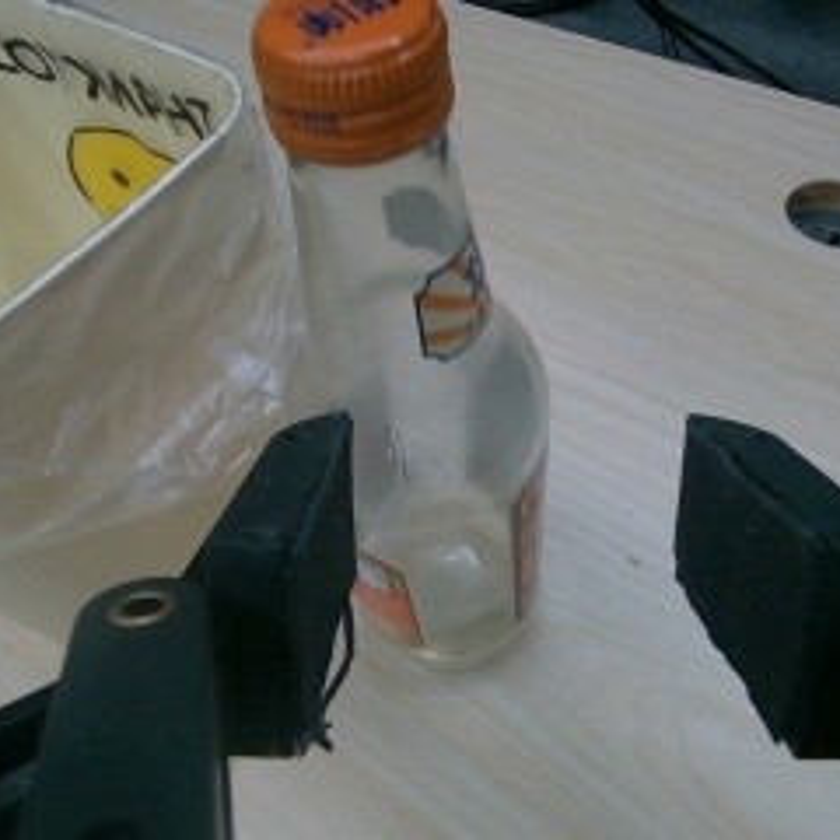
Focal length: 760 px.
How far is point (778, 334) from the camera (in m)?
0.327
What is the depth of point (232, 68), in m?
0.481
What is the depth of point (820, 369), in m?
0.315
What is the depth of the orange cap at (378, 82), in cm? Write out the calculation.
Actual size ≈ 2.6 cm
Edges: (260, 82), (449, 82)
Size in the image = 449 - 260 = 189 px
Depth = focal length * actual size / size in the image = 760 * 2.6 / 189 = 10.5 cm
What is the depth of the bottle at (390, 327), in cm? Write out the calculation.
Actual size ≈ 3.6 cm
Edges: (310, 345), (494, 305)
Size in the image = sqrt((494 - 310)^2 + (345 - 305)^2) = 188 px
Depth = focal length * actual size / size in the image = 760 * 3.6 / 188 = 14.6 cm
